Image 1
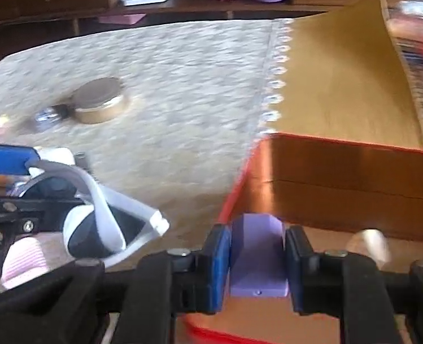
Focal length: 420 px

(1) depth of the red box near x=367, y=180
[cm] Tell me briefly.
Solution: 33.4 centimeters, roughly.
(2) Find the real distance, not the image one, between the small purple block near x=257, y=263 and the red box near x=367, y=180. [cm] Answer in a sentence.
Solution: I'd say 23.8 centimeters.
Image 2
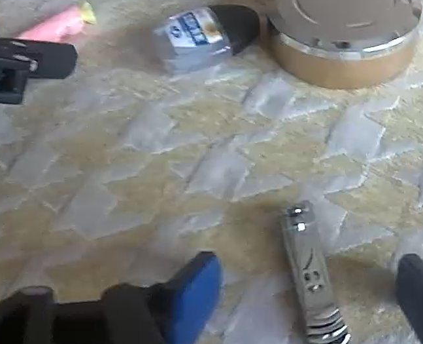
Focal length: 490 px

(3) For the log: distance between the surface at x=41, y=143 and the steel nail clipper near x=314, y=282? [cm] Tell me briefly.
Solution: About 14.4 centimeters, straight-line.
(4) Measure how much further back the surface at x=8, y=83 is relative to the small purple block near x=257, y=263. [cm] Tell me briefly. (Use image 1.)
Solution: Close to 50.8 centimeters.
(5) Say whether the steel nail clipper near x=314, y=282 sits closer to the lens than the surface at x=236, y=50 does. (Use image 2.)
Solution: Yes
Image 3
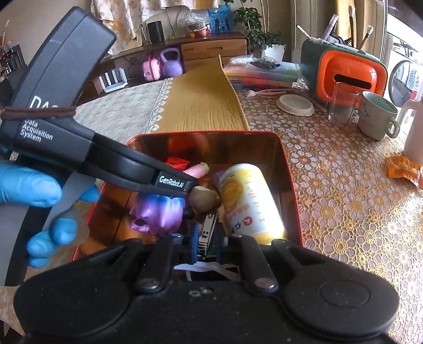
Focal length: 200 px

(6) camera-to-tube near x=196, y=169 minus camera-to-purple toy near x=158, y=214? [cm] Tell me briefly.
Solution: Estimated 5.7 centimeters.
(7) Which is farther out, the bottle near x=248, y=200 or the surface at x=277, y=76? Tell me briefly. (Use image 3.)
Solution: The surface at x=277, y=76, I'd say.
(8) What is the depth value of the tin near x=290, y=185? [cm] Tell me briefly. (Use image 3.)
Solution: Roughly 16.1 centimeters from the viewpoint.
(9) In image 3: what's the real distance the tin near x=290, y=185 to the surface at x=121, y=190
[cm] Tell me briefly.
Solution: About 17.7 centimeters, straight-line.
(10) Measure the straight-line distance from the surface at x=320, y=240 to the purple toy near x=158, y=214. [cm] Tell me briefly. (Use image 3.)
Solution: About 17.0 centimeters.
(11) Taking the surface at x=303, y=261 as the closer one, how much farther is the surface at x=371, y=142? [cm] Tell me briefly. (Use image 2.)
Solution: Around 2.7 centimeters deeper.
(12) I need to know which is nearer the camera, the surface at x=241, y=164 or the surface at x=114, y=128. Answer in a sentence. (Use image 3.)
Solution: That would be the surface at x=241, y=164.
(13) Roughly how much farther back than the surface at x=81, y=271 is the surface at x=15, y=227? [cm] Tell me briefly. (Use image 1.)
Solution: Roughly 7.3 centimeters farther from the camera.
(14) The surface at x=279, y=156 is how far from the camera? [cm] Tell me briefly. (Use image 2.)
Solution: Somewhere near 19.7 centimeters.
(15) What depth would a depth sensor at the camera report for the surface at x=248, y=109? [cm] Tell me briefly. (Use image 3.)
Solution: 37.2 centimeters, roughly.
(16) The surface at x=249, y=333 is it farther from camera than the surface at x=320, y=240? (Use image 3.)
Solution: No
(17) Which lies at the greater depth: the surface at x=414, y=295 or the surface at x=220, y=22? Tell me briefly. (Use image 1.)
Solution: The surface at x=220, y=22.
